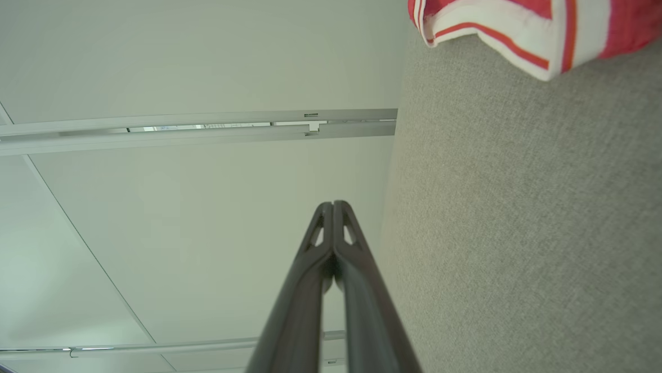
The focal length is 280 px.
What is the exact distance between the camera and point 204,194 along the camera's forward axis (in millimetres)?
751

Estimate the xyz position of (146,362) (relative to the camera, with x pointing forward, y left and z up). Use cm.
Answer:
(118.4, 82.9, -79.0)

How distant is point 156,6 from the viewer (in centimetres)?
52.5

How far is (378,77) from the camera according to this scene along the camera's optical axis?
2.062 feet

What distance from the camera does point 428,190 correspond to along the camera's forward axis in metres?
0.281

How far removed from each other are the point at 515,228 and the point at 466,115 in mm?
90

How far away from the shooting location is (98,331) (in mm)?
1052

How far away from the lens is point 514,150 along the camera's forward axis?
0.548ft

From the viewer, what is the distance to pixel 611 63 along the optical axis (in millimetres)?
113

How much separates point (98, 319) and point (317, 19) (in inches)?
51.28

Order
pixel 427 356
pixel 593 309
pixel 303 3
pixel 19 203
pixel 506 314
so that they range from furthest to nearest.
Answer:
pixel 19 203
pixel 303 3
pixel 427 356
pixel 506 314
pixel 593 309

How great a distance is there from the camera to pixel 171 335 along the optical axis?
109.3cm

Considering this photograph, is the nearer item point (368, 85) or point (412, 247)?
point (412, 247)

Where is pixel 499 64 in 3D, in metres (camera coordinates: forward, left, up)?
(0.176, -0.107, 0.078)

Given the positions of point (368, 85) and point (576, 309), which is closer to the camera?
point (576, 309)

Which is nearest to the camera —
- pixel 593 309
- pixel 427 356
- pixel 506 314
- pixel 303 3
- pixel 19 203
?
pixel 593 309

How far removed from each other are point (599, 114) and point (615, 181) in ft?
0.097

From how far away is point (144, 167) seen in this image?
2.313 feet

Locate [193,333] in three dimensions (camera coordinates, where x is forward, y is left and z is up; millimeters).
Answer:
(1082, 554, -592)

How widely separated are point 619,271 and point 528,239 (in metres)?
0.048

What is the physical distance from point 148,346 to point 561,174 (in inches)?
58.26

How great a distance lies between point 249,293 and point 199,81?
710 millimetres

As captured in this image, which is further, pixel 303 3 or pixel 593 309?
pixel 303 3
